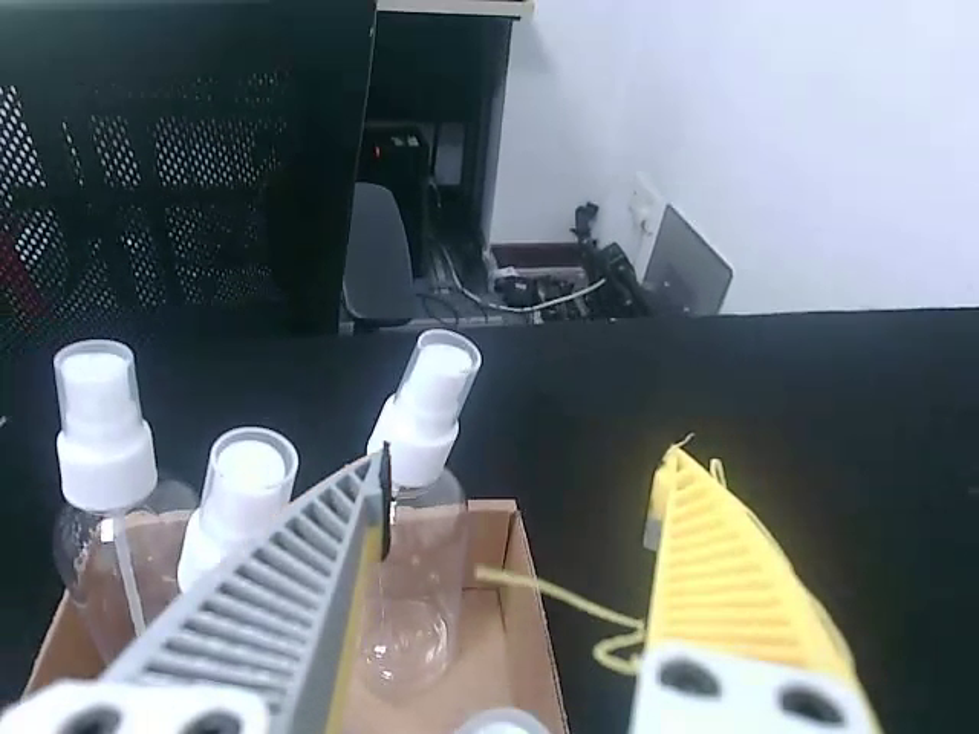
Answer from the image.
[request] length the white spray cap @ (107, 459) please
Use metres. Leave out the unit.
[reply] 0.045
